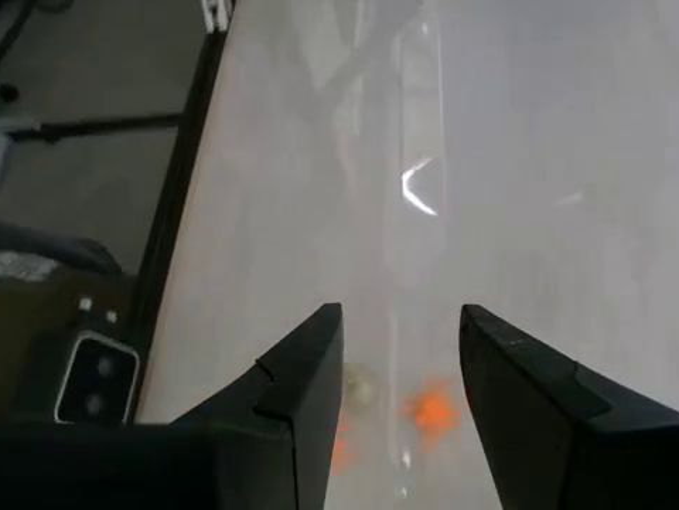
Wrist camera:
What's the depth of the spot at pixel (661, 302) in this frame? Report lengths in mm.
217
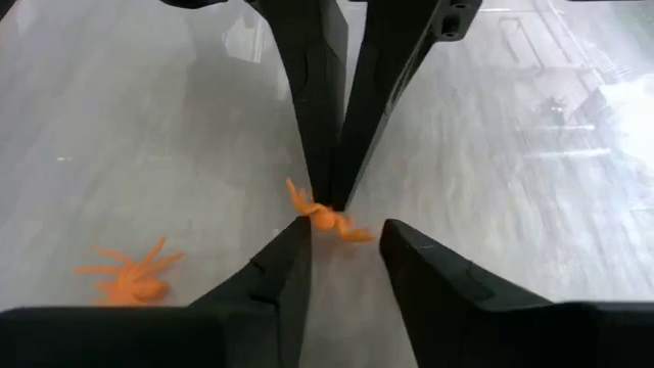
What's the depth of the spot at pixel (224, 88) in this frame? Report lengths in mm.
141
